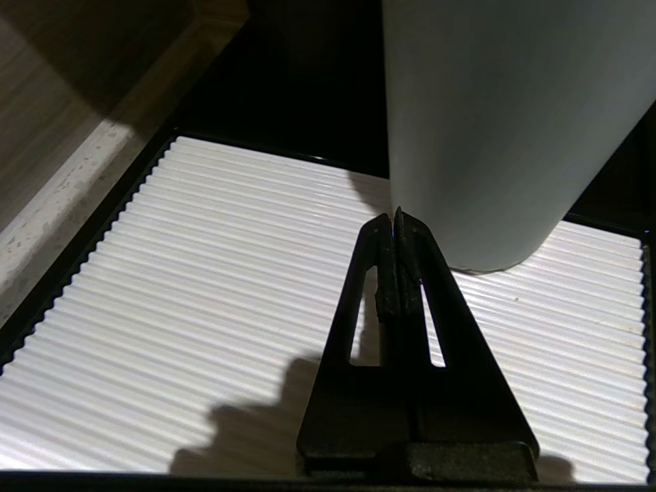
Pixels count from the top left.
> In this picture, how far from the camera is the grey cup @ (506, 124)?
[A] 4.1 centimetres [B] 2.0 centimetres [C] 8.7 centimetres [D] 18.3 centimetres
[C] 8.7 centimetres
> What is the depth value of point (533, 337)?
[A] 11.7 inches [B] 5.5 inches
[B] 5.5 inches
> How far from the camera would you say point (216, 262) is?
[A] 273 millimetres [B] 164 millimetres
[B] 164 millimetres
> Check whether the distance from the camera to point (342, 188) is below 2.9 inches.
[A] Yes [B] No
[B] No
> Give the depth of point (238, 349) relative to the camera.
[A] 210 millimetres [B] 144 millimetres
[B] 144 millimetres
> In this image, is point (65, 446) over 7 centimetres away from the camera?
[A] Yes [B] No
[A] Yes
